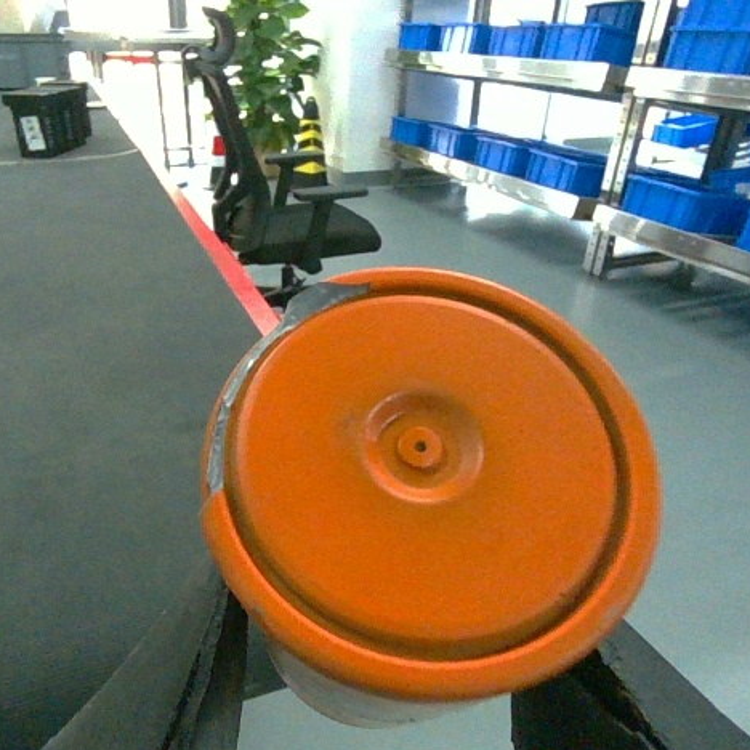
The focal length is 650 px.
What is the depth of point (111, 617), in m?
0.365
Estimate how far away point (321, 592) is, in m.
0.063
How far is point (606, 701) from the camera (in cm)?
6.6
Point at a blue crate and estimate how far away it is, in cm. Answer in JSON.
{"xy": [731, 52], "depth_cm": 226.8}
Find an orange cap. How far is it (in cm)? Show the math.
Pixel: (431, 520)
Opposite edges: (223, 435), (654, 543)
Size in pixels = sqrt((654 - 223)^2 + (543 - 435)^2) = 444 px
Actual size ≈ 4.5 cm
Distance = focal length * actual size / size in pixels = 650 * 4.5 / 444 = 6.6 cm
